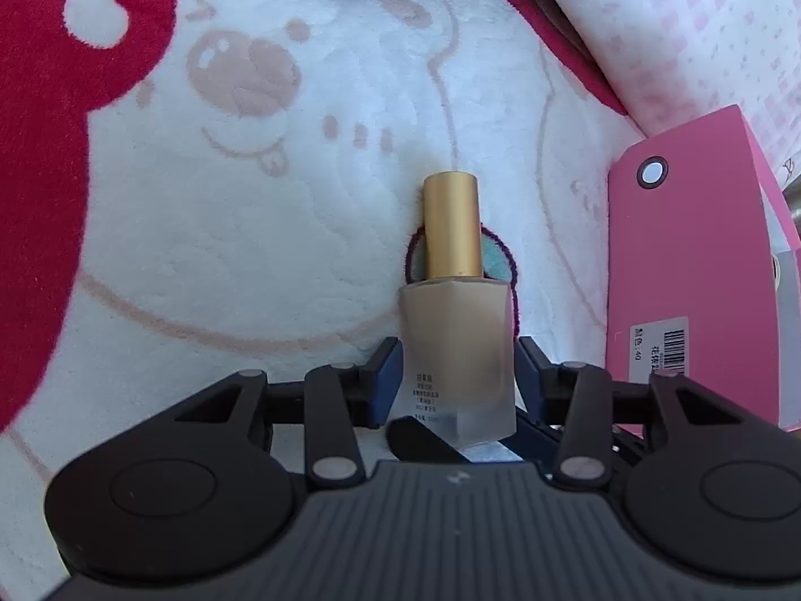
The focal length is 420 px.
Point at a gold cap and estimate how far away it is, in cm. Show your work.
Pixel: (450, 193)
Endpoints: (425, 225), (480, 223)
Apparent size = √((480 − 425)² + (225 − 223)²) = 55 px
Actual size ≈ 2.2 cm
Depth = focal length × actual size ÷ apparent size = 420 × 2.2 ÷ 55 = 16.8 cm
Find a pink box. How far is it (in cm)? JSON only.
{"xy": [708, 272], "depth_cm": 20.6}
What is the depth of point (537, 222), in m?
0.224
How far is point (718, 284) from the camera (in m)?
0.198
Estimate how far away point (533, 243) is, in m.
0.218
